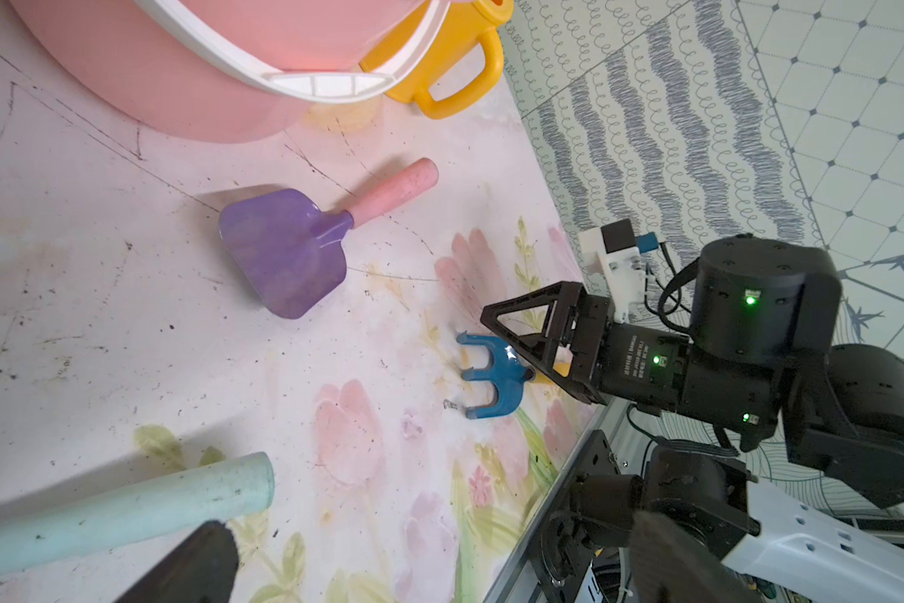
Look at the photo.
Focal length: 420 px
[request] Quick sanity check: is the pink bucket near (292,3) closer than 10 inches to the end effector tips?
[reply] Yep
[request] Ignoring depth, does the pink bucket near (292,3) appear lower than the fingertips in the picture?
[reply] Nope
